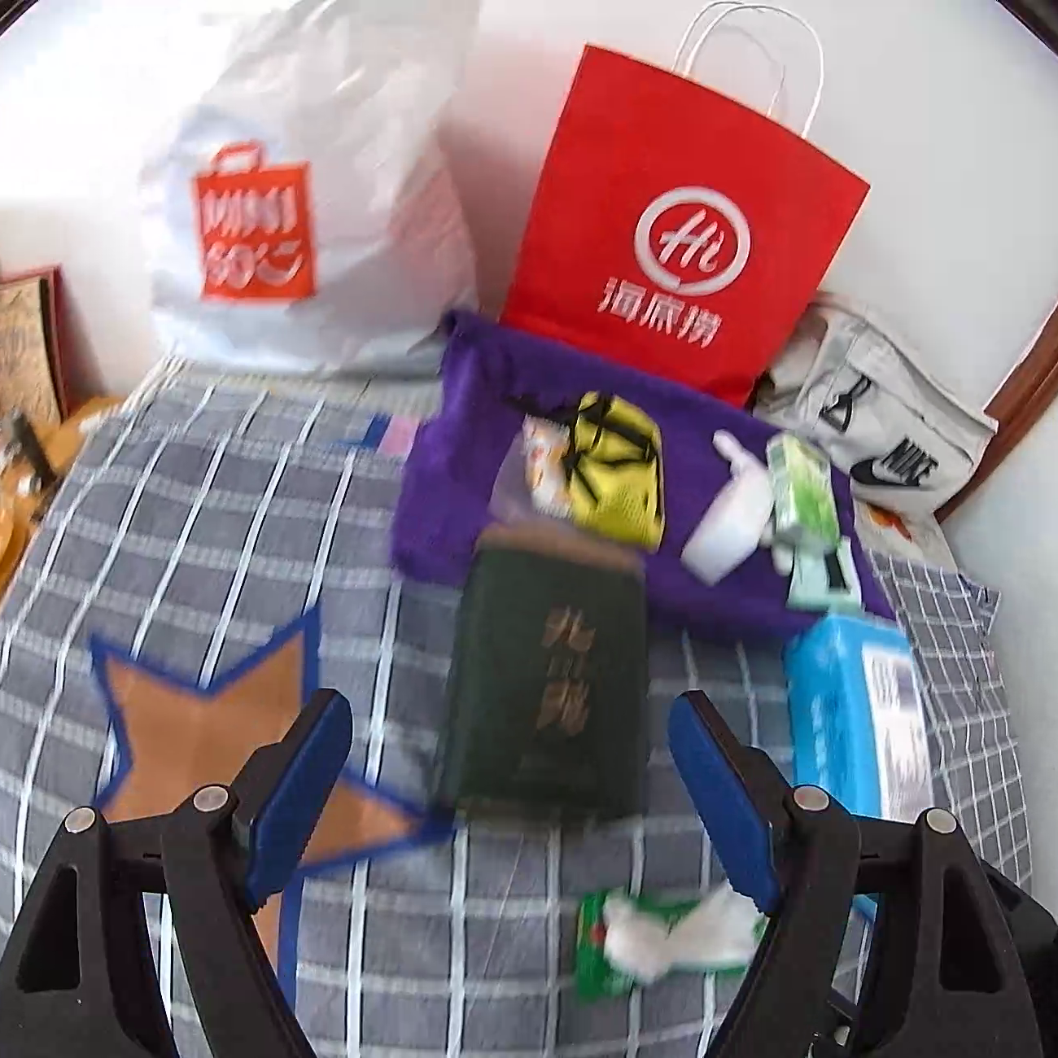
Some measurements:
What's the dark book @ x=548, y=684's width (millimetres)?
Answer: 79
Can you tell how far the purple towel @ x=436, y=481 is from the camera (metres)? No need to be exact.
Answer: 0.23
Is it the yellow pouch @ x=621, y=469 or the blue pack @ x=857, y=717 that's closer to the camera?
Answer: blue pack
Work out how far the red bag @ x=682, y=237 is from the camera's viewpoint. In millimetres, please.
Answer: 281
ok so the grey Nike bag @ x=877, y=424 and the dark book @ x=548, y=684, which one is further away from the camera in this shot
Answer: grey Nike bag
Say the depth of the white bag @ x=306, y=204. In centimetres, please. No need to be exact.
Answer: 20
